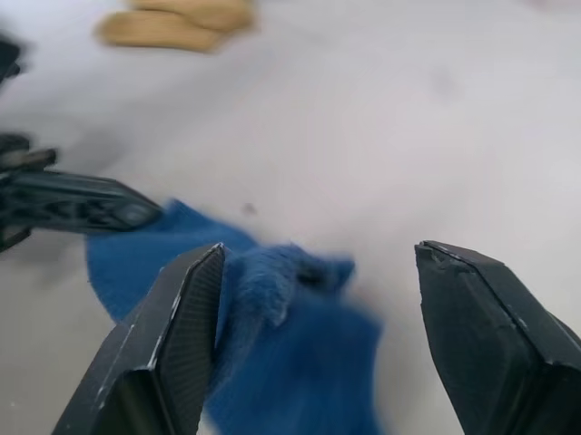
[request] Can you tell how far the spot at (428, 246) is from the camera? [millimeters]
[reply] 95 millimeters
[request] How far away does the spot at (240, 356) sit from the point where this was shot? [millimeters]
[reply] 89 millimeters
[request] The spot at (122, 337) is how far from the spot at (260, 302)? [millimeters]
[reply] 39 millimeters
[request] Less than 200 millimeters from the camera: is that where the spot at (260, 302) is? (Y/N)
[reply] Y
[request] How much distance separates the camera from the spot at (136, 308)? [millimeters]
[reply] 67 millimeters
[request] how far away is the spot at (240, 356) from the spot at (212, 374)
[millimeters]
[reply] 9 millimeters
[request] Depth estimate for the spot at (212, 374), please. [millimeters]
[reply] 82 millimeters
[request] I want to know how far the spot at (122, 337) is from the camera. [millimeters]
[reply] 63 millimeters
